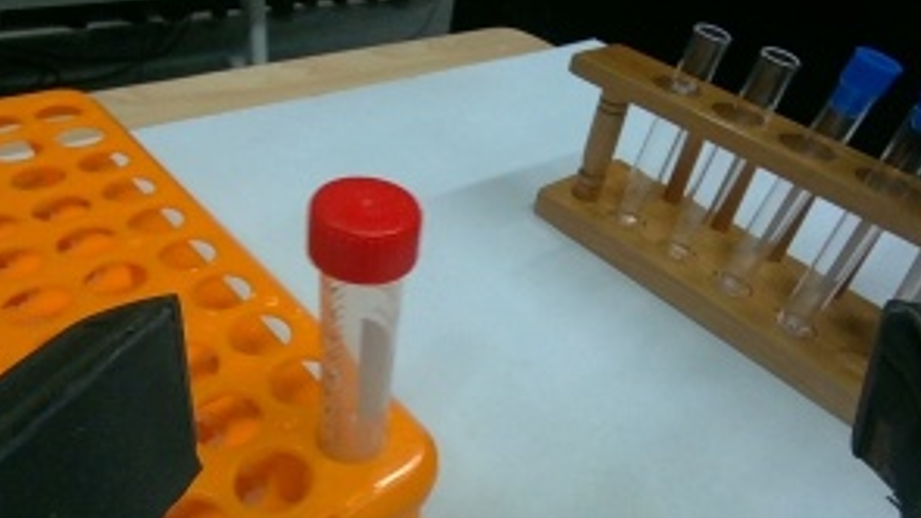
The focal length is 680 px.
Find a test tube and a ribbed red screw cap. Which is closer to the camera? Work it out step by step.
Test tube: at (869, 70), depth ≈ 23.1 cm
Ribbed red screw cap: at (363, 213), depth ≈ 12.2 cm
Depths: 12.2 < 23.1
Closer to the camera: ribbed red screw cap
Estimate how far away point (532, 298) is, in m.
0.301
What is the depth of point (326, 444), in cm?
16.3
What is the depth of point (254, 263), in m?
0.218
